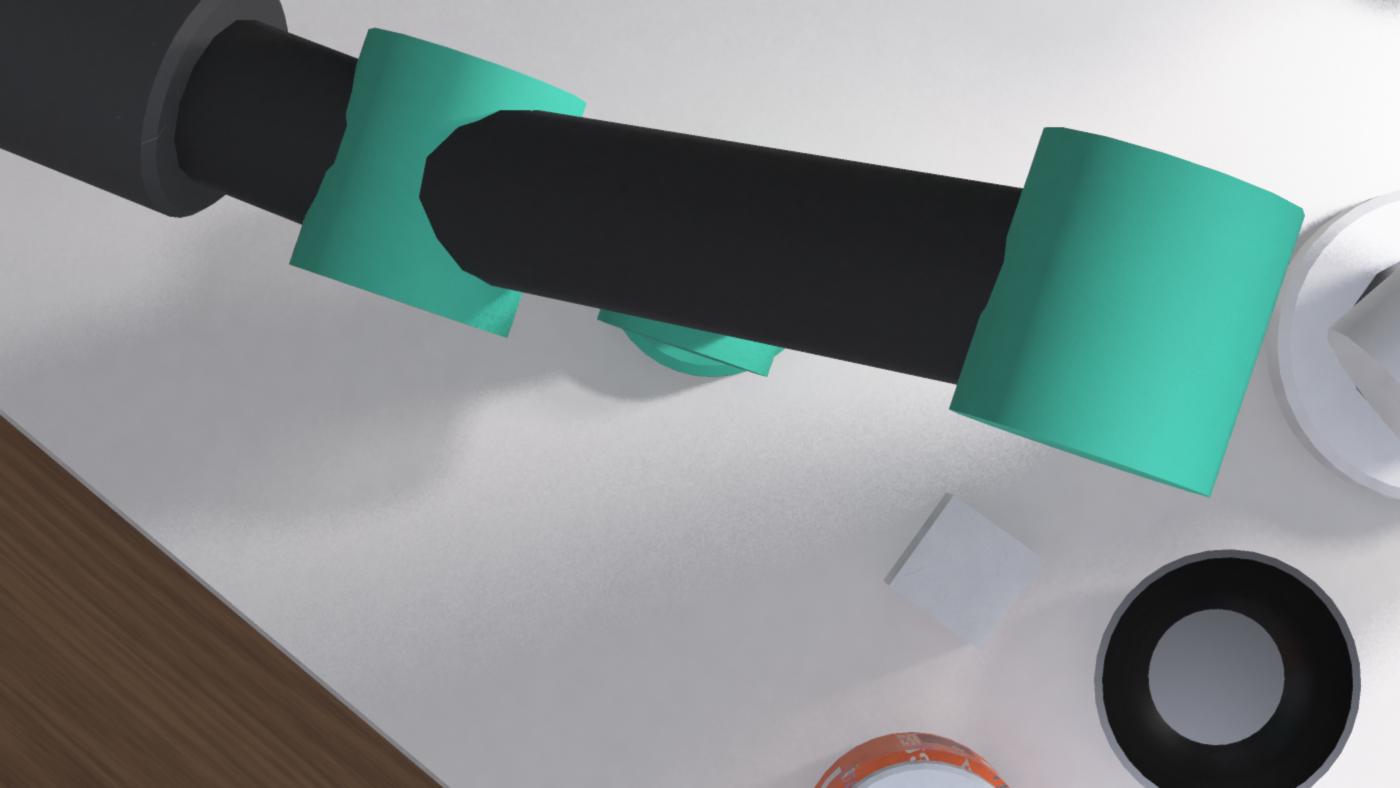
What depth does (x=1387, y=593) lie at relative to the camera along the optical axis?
1384 mm

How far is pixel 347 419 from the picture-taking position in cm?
138.5

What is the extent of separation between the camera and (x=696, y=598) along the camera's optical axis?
1.384 metres

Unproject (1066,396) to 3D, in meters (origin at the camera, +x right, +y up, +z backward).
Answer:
(0.081, -0.001, -0.793)

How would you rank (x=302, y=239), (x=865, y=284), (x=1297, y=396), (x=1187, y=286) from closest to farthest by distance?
1. (x=1187, y=286)
2. (x=865, y=284)
3. (x=302, y=239)
4. (x=1297, y=396)

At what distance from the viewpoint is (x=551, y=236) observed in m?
0.920

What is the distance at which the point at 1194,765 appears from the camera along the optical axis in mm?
1373

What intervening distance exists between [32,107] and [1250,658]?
1.907 ft

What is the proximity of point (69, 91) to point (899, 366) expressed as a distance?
0.871ft

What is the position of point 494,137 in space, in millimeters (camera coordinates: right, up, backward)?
(-54, 67, -943)

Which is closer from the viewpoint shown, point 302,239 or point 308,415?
point 302,239

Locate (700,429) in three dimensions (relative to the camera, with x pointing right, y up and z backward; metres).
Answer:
(0.000, -0.014, -1.384)

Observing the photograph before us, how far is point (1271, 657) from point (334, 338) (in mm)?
379

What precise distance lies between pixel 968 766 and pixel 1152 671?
0.358 ft

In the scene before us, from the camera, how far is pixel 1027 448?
138.4 cm

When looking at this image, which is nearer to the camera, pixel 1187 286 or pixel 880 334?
pixel 1187 286

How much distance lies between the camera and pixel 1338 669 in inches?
53.56

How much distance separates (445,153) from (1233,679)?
0.537 metres

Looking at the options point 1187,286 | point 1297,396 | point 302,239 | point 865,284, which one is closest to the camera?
point 1187,286

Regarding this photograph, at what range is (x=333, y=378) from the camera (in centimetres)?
138.5

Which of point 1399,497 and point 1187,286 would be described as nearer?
point 1187,286

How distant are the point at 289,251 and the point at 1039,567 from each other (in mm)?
311

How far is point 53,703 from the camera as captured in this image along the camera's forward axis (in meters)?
2.191
